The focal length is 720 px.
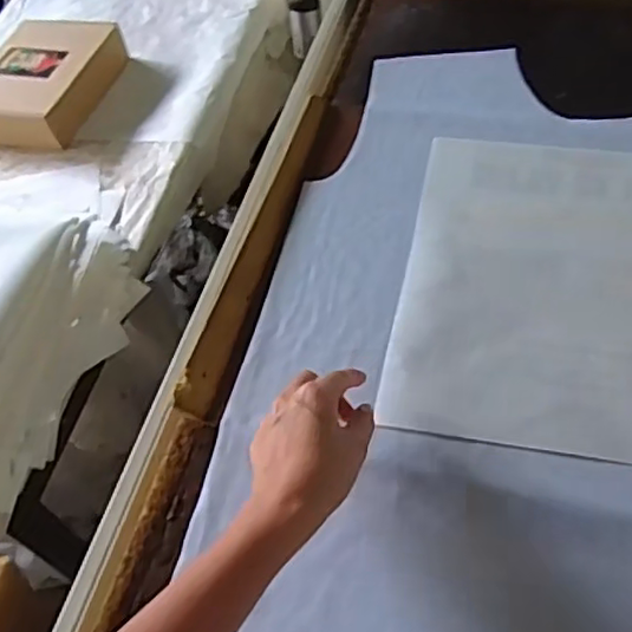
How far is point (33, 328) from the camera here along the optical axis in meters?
0.866

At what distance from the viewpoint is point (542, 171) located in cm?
73.3

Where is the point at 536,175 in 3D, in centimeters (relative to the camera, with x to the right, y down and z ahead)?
(22.6, -14.4, 73.0)

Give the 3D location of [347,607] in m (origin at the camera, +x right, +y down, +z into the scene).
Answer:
(0.021, 0.194, 0.488)

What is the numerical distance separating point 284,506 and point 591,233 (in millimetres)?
417

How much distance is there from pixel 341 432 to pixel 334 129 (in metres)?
0.415

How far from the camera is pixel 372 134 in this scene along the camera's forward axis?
776 millimetres

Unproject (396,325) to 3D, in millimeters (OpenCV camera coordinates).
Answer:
(69, 8, 618)

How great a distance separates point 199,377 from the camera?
592 millimetres

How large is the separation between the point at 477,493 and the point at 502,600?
7.3 cm

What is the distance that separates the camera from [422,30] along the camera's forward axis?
88.4 cm

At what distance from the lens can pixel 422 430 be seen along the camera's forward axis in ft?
1.819

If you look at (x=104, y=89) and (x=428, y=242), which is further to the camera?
(x=104, y=89)

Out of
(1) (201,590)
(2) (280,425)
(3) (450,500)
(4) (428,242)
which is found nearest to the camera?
(1) (201,590)

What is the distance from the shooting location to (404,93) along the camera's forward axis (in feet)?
2.668

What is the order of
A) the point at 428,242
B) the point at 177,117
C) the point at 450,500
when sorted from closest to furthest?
the point at 450,500
the point at 428,242
the point at 177,117

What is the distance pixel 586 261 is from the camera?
2.110ft

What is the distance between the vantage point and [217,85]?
1.233 meters

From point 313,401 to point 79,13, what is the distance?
1264 mm

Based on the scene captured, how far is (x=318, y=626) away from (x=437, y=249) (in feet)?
1.118

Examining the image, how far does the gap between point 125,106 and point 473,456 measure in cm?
96.1

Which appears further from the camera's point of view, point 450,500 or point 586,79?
point 586,79

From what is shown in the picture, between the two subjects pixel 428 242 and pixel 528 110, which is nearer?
pixel 428 242
